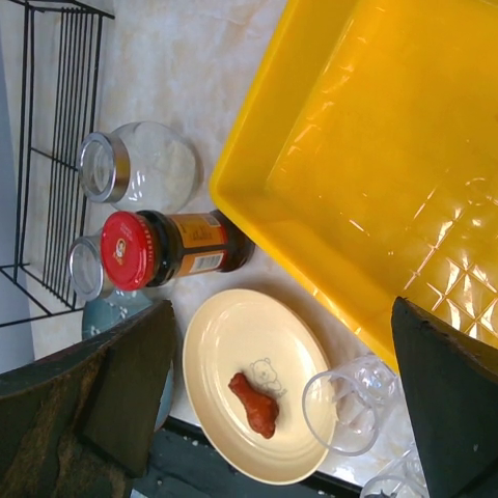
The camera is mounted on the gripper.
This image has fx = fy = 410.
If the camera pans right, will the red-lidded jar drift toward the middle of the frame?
no
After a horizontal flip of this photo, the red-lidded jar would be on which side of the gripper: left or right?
right
